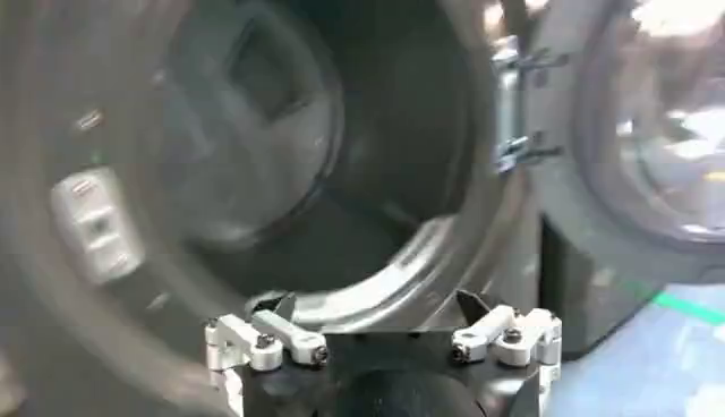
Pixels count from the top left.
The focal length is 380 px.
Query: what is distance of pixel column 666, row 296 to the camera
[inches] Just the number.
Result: 37
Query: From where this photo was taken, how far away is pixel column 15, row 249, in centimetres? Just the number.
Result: 26
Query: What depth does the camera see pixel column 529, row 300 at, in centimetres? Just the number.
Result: 65
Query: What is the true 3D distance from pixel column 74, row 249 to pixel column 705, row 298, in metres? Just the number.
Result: 1.25
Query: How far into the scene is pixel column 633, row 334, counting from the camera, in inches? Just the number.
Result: 33
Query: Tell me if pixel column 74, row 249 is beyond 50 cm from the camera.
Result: No.
